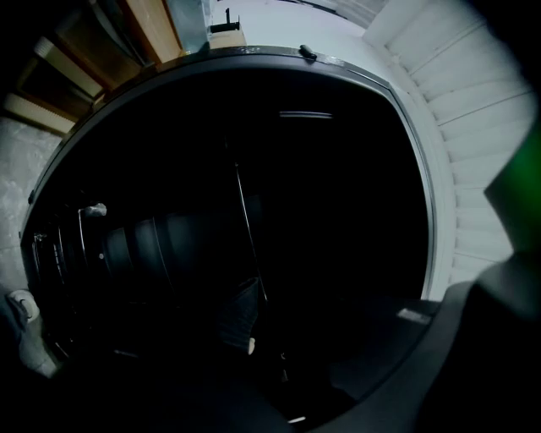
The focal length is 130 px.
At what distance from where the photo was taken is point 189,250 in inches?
11.78

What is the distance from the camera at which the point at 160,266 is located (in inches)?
11.22

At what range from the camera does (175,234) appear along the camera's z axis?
29.4 centimetres

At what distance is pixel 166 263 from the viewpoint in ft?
0.94

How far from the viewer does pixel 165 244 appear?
0.29 metres

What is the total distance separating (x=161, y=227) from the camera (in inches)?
11.34
